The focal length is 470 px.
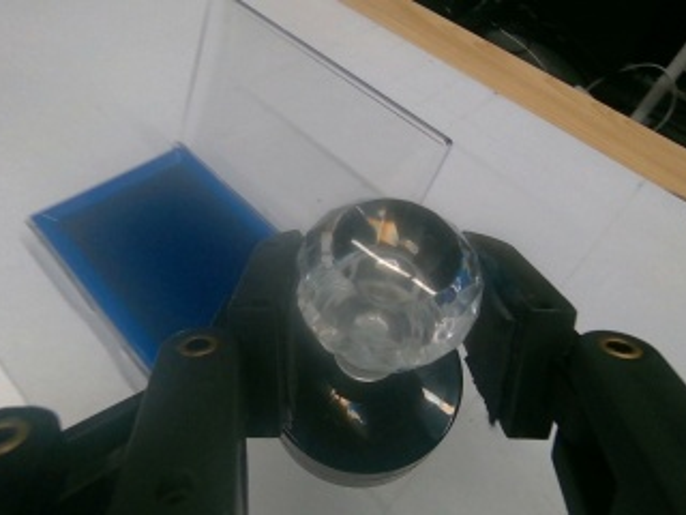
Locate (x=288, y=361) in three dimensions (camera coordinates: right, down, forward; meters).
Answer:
(-0.010, 0.018, 0.081)

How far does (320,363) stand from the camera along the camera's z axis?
0.306ft

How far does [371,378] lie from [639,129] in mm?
394

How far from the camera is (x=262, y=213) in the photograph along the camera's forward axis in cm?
25.5

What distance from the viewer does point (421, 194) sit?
0.910ft

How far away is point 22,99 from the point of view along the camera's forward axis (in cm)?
28.8

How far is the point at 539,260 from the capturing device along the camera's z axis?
0.259m

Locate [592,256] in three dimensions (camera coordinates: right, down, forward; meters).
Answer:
(0.143, -0.001, 0.266)

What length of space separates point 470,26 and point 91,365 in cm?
183.5

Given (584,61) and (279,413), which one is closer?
(279,413)

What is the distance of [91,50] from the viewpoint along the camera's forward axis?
32.6 cm

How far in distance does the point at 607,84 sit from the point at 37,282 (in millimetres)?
1795

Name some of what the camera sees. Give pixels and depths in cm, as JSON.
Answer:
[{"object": "stamp", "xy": [386, 275], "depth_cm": 8.4}]

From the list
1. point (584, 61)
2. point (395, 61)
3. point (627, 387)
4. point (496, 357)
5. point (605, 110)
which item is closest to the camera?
point (627, 387)

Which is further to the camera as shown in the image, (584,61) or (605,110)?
(584,61)

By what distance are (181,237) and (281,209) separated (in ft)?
0.194

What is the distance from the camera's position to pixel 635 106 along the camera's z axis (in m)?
1.487

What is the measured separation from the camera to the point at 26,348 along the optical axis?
19.6cm
